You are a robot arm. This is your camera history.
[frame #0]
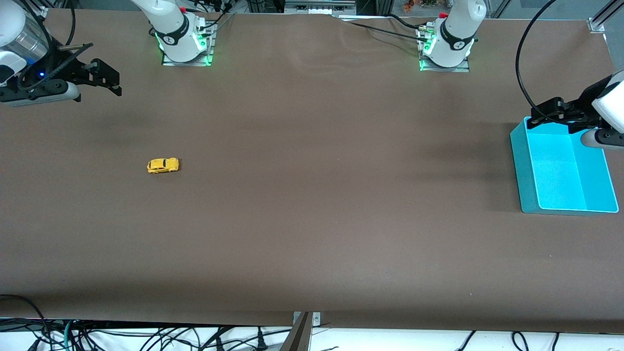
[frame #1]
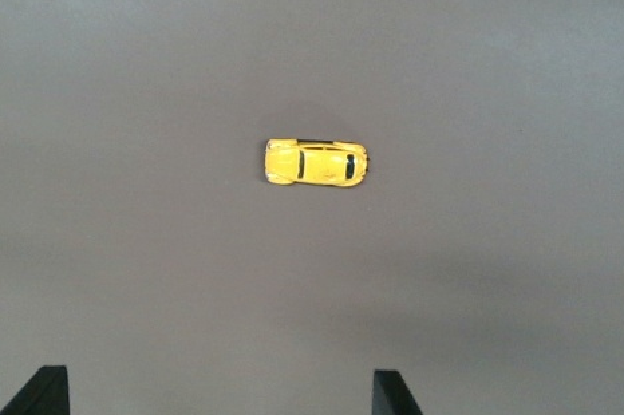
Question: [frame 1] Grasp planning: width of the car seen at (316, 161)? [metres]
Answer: 0.042 m.

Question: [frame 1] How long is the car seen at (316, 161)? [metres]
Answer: 0.106 m.

